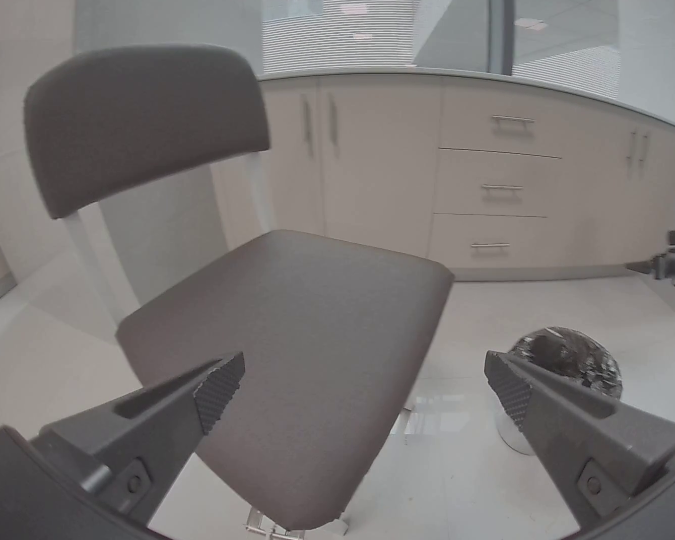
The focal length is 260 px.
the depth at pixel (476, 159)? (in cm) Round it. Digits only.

71

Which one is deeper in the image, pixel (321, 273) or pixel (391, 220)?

pixel (391, 220)

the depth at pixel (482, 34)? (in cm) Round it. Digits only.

81

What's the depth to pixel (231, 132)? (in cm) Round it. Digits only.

39

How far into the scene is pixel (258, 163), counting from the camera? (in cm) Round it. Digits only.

48

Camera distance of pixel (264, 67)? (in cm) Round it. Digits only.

107

